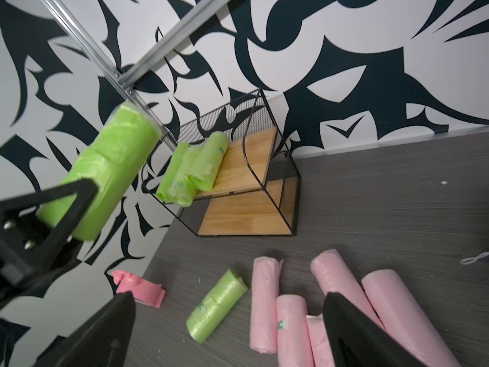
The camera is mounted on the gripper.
Tell me if the lime-green roll at (205, 168) is on the right or left side of the gripper as shown in the photo.
Answer: left
Okay, so there's the labelled pink roll at (295, 353). Is the outermost green roll at (167, 182) closer to the camera than that, or farther?
Answer: farther
Which way must the outermost green roll at (167, 182) move, left or right in the image, to line up with the gripper?
Answer: right
If the robot picked up the labelled pink roll at (295, 353) and carried it over to the lime-green roll at (205, 168), would it move up or down in the image?
Answer: up
With the labelled pink roll at (295, 353) as the goal, is the required motion of the lime-green roll at (205, 168) to the left or to the right in the image?
Answer: right
The outermost green roll at (167, 182) doesn't move. Which direction in the frame, up or down, does the labelled pink roll at (295, 353) have to travel to reach it?
Answer: up
